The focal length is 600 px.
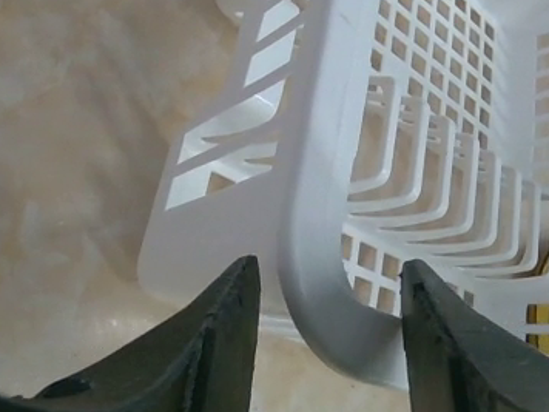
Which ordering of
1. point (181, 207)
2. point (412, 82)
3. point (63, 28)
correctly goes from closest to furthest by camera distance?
point (181, 207) → point (63, 28) → point (412, 82)

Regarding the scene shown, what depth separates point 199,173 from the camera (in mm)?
239

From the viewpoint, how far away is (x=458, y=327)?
0.10m

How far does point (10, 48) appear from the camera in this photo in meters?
0.24

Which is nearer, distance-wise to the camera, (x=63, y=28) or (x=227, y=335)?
(x=227, y=335)

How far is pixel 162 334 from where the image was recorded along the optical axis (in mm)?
101

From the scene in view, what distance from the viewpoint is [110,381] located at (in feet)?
0.26

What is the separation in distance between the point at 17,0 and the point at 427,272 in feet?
0.67

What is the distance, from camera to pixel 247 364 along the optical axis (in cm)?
12.3

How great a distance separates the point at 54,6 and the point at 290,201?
17.8 centimetres

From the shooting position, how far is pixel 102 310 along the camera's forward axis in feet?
0.82

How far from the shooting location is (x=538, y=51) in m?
0.46

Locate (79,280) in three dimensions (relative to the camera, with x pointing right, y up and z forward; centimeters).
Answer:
(-7.7, -2.9, 24.6)

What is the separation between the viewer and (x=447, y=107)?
40.7 cm

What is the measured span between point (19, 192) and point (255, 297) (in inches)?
5.45

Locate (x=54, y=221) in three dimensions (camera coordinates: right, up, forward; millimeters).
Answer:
(-85, -6, 243)

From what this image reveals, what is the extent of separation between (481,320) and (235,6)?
22.9 centimetres

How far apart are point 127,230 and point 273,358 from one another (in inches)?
3.78

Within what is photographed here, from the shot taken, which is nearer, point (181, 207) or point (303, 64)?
point (303, 64)

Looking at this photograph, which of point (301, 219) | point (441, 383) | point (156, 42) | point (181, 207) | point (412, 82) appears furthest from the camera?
point (412, 82)

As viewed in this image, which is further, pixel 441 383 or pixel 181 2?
pixel 181 2

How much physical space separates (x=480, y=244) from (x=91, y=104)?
234 millimetres

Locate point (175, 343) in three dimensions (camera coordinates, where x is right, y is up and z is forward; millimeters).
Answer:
(-15, -21, 96)
